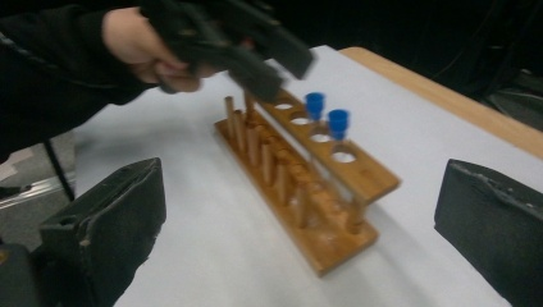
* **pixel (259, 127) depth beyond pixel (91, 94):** 0.09 metres
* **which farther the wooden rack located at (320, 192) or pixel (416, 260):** The wooden rack located at (320, 192)
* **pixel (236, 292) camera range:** 0.23 metres
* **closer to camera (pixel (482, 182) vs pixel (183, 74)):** Pixel (482, 182)
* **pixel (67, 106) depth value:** 0.29 metres
